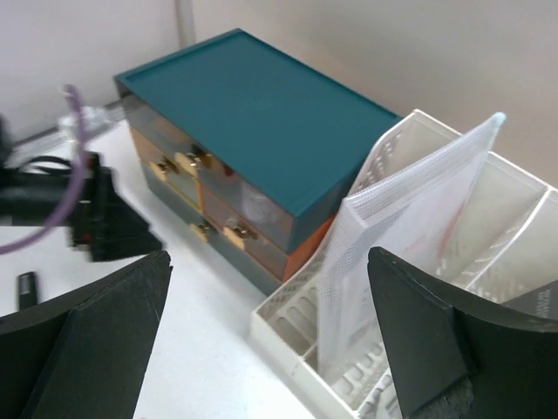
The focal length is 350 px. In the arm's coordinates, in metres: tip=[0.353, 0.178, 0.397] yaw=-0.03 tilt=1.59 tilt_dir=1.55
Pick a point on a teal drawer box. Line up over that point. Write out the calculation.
Teal drawer box: at (274, 135)
Spot straight below the gripper: (252, 363)
Gap right in the image ≈ 0.011 m
Gap up in the image ≈ 0.259 m
Image right, in the arm's axes = (cos(yaw), sin(yaw)) = (cos(-0.03), sin(-0.03)) = (1.000, -0.030)
Image up, in the arm's axes = (-sin(yaw), cos(yaw)) = (0.030, 1.000)
Move = gap right × image right + gap up × image up = 0.011 × (1.000, -0.030) + 0.259 × (0.030, 1.000) = (0.019, 0.259) m
Target = tip + move = (0.353, 0.178) + (0.019, 0.259) = (0.372, 0.437) m
Distance to move = √(0.019² + 0.259²) = 0.260 m
Already lined up (within 0.02 m)? 0.260 ≥ 0.02, so no
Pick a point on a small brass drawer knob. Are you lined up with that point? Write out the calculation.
Small brass drawer knob: at (202, 230)
Spot straight below the gripper: (252, 363)
Gap right in the image ≈ -0.082 m
Gap up in the image ≈ 0.246 m
Image right, in the arm's axes = (cos(yaw), sin(yaw)) = (cos(-0.03), sin(-0.03)) = (1.000, -0.030)
Image up, in the arm's axes = (-sin(yaw), cos(yaw)) = (0.030, 1.000)
Move = gap right × image right + gap up × image up = -0.082 × (1.000, -0.030) + 0.246 × (0.030, 1.000) = (-0.075, 0.248) m
Target = tip + move = (0.353, 0.178) + (-0.075, 0.248) = (0.278, 0.426) m
Distance to move = √((-0.075)² + 0.248²) = 0.259 m
Lined up (within 0.02 m)? 0.259 ≥ 0.02, so no
